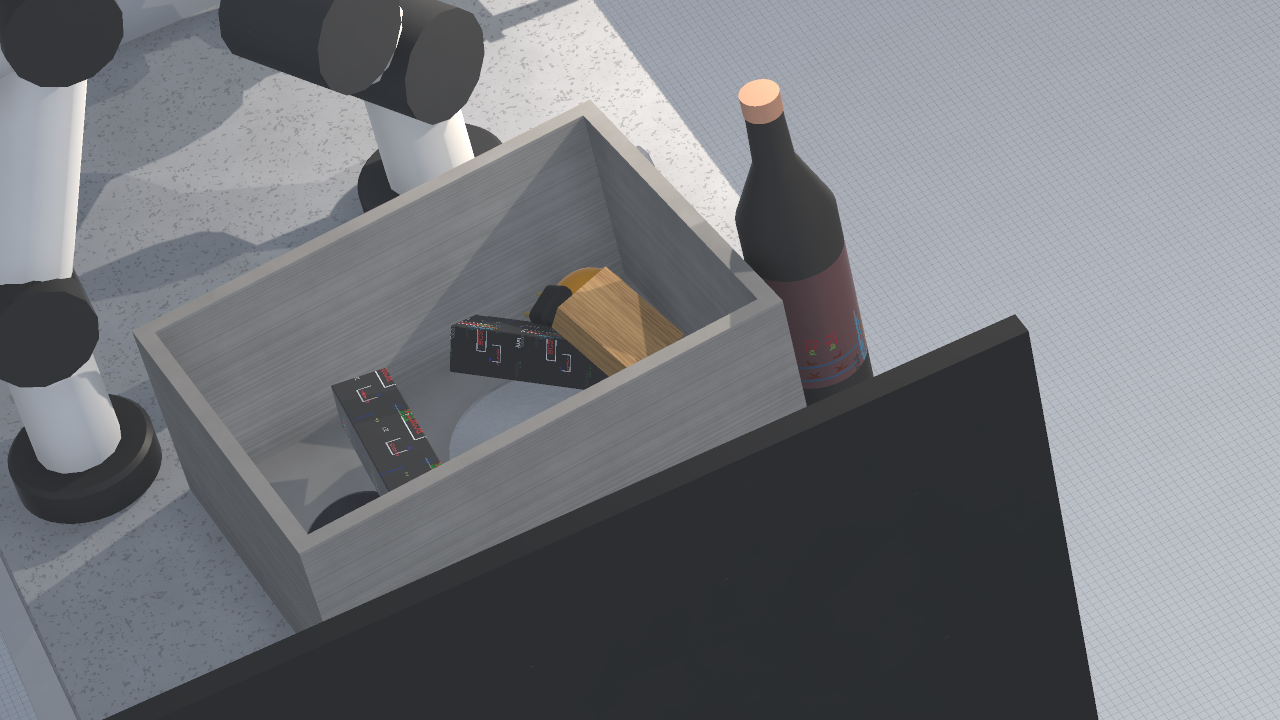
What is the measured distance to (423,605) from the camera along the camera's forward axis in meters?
2.876

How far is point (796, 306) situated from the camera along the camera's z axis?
3273mm

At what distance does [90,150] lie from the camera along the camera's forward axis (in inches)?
148.65

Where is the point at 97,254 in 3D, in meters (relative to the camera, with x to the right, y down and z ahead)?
(-0.451, -0.088, 3.672)

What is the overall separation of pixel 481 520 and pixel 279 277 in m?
0.291

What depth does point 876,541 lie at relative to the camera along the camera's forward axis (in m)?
3.010

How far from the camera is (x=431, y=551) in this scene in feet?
10.426

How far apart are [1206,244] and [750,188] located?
1.586 meters

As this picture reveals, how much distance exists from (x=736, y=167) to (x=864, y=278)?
0.256 metres

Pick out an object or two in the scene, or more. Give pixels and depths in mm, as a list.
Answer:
- charger (548,304): 3378 mm
- box (383,430): 3280 mm

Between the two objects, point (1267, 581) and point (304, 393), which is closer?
point (304, 393)

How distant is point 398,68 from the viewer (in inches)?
136.49

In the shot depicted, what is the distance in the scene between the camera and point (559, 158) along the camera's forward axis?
3424mm

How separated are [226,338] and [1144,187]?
1700 millimetres

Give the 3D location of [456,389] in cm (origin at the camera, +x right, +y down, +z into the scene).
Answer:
(-14.4, 2.3, 346.1)

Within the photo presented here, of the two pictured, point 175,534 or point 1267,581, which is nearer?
point 175,534

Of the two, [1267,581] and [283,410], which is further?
[1267,581]

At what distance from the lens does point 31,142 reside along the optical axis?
3.228m
